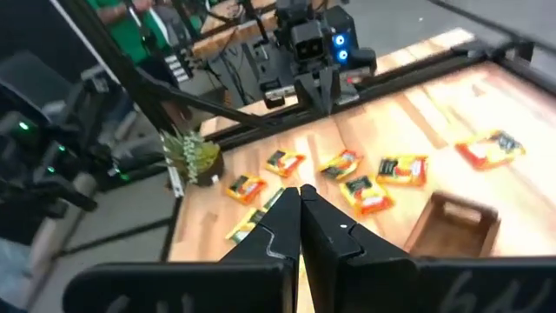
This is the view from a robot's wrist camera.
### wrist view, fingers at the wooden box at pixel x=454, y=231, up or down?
down

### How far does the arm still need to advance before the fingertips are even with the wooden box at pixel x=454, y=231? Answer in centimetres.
21.6

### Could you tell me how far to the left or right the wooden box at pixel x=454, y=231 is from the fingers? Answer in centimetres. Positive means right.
+22.3

